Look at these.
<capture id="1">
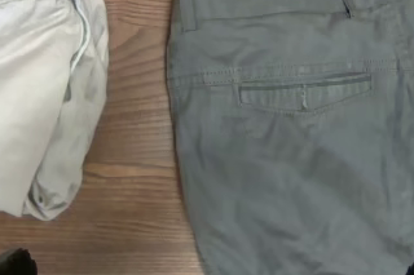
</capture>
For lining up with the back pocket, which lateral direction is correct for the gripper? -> Right
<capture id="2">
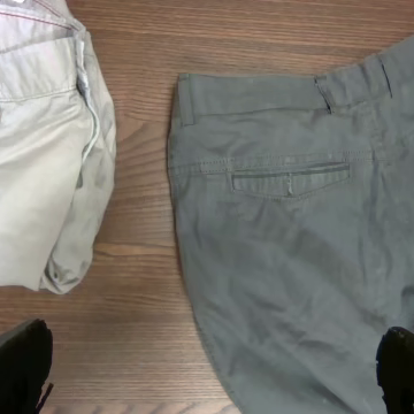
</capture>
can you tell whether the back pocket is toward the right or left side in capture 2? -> Right
